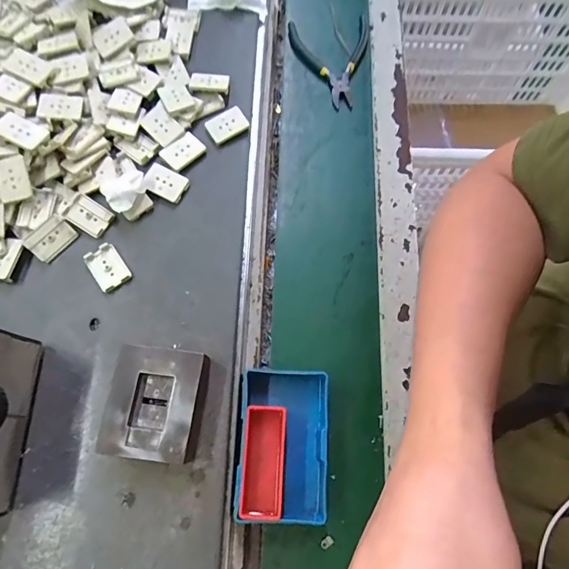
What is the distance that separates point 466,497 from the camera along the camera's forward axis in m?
0.15

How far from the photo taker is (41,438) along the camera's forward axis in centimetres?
33.4

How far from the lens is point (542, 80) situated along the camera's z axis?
94.6cm

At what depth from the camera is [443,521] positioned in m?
0.15

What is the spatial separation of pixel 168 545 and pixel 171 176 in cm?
30.3

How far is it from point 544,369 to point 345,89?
0.34 metres

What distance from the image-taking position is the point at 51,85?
40.3cm

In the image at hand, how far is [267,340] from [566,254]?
0.25 metres

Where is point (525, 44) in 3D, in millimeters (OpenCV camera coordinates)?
(522, -519, 900)

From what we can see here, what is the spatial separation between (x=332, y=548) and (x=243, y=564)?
0.234 ft

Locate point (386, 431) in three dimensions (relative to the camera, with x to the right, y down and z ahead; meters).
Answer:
(0.088, 0.127, 0.359)

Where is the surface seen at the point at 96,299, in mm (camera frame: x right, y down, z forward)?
(-161, 13, 367)

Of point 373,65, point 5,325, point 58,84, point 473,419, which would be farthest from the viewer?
point 373,65

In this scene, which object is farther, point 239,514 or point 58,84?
point 58,84

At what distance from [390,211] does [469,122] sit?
0.75m

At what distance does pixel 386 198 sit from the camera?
1.402ft

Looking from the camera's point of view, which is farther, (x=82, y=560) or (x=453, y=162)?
(x=453, y=162)

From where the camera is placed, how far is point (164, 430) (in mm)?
310

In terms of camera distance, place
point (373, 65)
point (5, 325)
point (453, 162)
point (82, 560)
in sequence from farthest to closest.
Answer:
point (453, 162) → point (373, 65) → point (5, 325) → point (82, 560)

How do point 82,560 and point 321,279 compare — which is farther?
point 321,279

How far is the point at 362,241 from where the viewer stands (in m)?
0.42

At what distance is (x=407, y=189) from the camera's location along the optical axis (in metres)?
0.43

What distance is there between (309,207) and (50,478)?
0.33 metres
